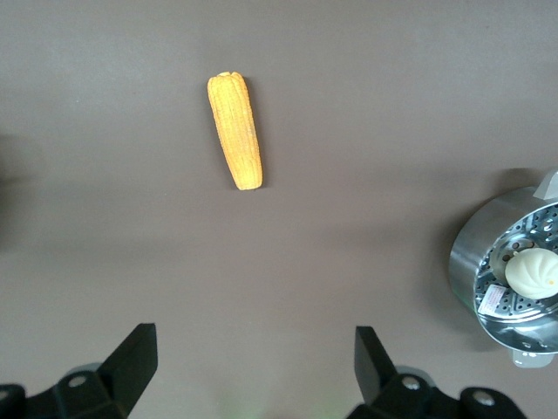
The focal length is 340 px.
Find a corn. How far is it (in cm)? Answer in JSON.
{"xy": [227, 91], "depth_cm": 42.0}
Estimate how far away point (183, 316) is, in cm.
57.0
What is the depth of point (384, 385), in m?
0.11
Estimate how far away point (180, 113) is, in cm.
46.9
